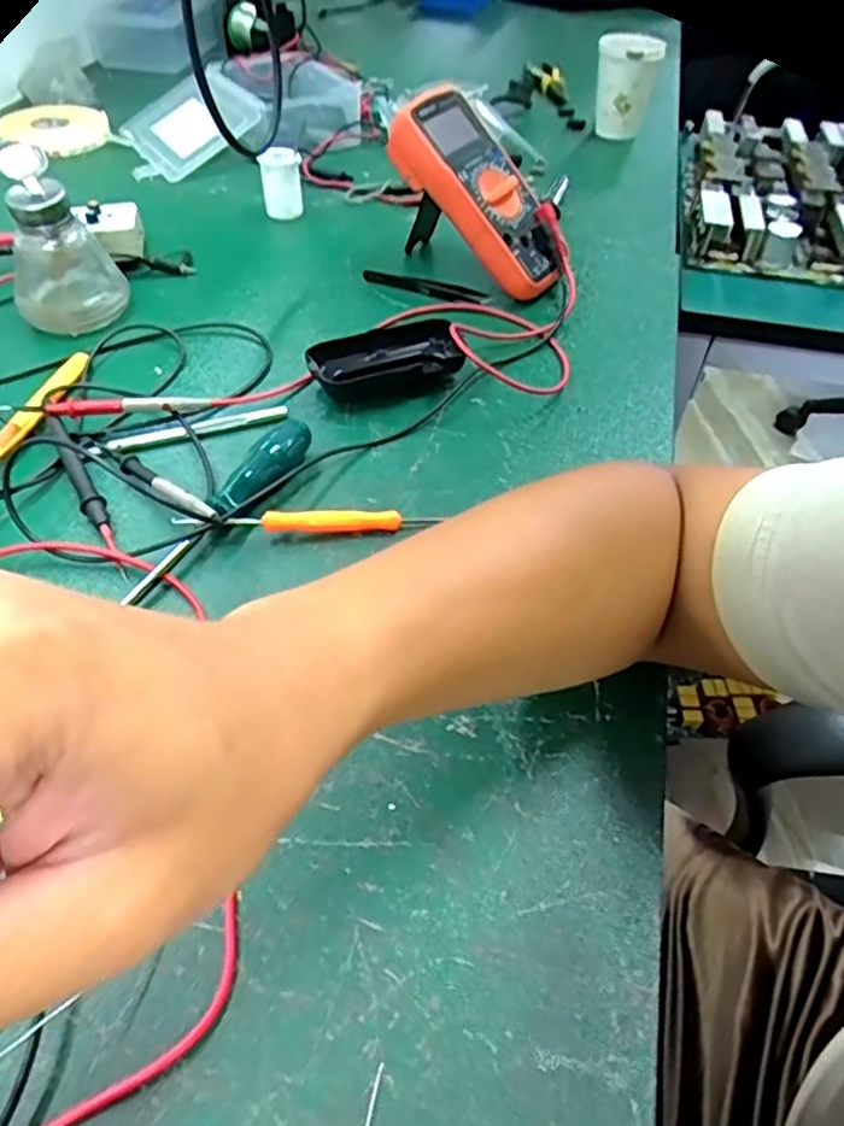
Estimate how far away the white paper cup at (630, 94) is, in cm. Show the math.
Edge pixels: (632, 32), (626, 141)
Physical size across the line of sight ≈ 12.1 cm
Apparent size = √((632 − 626)² + (141 − 32)²) = 109 px
Focal length ≈ 730 px
Distance from the camera = focal length × physical size / apparent size = 730 × 12.1 / 109 = 81.0 cm
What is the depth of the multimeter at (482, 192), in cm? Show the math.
Edge pixels: (402, 105), (534, 301)
Physical size across the line of sight ≈ 19.2 cm
Apparent size = √((534 − 402)² + (301 − 105)²) = 236 px
Distance from the camera = focal length × physical size / apparent size = 730 × 19.2 / 236 = 59.4 cm
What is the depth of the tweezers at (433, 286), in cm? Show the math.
Edge pixels: (362, 274), (486, 299)
Physical size across the line of sight ≈ 10.6 cm
Apparent size = √((486 − 362)² + (299 − 274)²) = 126 px
Distance from the camera = focal length × physical size / apparent size = 730 × 10.6 / 126 = 61.4 cm
